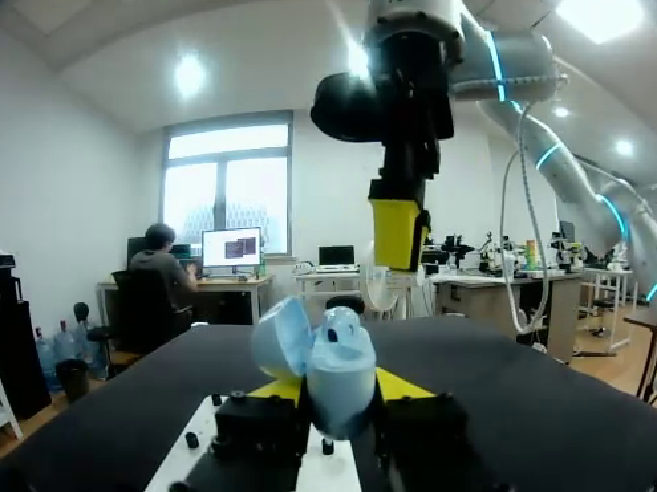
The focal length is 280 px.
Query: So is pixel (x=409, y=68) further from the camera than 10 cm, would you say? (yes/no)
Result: Yes
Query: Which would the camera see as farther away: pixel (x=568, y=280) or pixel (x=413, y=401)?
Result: Pixel (x=568, y=280)
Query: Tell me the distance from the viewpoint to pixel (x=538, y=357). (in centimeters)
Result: 31.8 cm
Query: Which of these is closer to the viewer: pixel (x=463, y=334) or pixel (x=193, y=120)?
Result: Pixel (x=463, y=334)
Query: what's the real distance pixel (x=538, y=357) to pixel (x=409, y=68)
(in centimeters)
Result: 42.9 cm
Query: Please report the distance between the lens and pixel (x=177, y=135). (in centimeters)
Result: 291.4 cm
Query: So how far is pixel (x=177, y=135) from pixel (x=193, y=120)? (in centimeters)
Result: 44.7 cm
